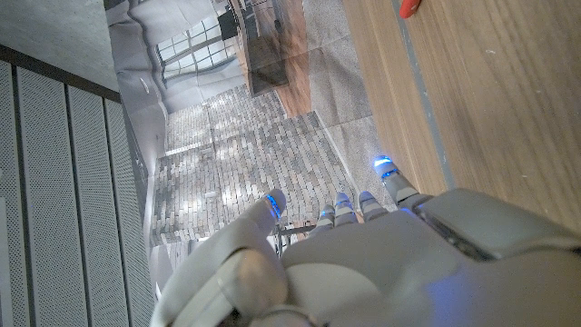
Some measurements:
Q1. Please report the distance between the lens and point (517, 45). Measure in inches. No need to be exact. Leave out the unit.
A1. 5

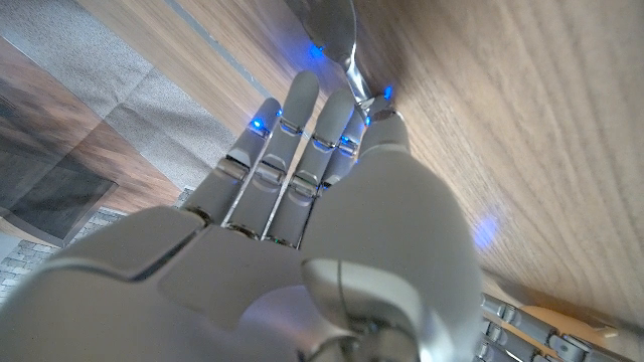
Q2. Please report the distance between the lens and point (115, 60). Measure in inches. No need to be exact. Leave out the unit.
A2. 15

